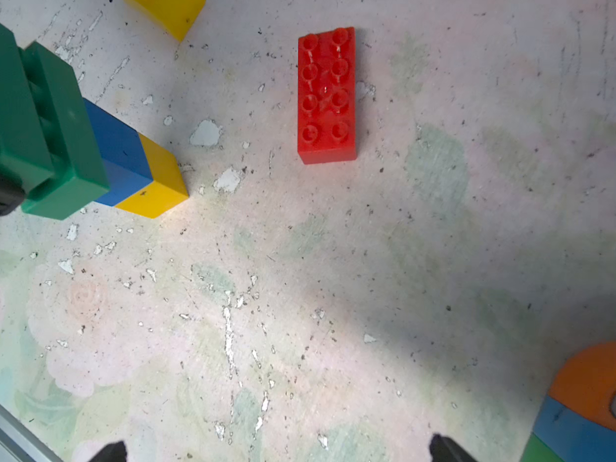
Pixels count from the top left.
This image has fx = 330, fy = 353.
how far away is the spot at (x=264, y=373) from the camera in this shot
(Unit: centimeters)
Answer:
19.9 centimeters
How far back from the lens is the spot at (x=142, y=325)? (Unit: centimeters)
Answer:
21.7 centimeters
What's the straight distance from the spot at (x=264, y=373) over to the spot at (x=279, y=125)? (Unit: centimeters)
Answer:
14.5 centimeters
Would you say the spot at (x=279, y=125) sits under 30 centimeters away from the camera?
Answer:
Yes
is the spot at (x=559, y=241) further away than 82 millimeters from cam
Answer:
Yes
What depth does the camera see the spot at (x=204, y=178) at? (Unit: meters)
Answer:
0.223 meters
